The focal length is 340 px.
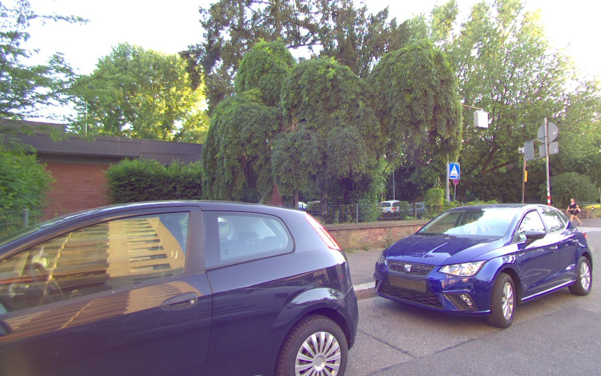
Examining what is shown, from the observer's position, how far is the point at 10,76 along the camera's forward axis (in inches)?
301

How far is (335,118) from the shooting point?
9123mm

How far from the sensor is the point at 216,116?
10.6m

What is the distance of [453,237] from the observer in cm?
444

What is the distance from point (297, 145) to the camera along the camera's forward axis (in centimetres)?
885

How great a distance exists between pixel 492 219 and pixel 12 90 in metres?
11.5

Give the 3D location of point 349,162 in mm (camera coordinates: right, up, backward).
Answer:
(1251, 623, -8508)

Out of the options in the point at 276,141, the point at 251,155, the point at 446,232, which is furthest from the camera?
the point at 251,155

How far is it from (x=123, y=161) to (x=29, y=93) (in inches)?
170

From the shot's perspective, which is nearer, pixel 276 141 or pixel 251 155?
pixel 276 141

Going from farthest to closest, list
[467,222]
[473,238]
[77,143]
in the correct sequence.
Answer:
1. [77,143]
2. [467,222]
3. [473,238]

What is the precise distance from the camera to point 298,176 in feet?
29.3

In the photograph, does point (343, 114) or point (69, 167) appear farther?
point (69, 167)

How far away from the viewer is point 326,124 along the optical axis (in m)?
9.23

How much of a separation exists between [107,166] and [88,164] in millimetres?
3026

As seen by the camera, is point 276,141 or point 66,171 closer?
point 276,141

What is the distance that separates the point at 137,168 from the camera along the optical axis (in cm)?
1335

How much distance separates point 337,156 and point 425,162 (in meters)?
32.3

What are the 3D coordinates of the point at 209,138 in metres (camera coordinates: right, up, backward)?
(-2.84, 1.49, -10.56)

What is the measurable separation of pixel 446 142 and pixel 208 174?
23.8 ft

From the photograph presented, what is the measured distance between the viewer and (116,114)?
44774mm

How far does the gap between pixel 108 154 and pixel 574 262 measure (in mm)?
16776

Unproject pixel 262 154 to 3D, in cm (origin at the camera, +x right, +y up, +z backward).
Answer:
(-110, 95, -983)
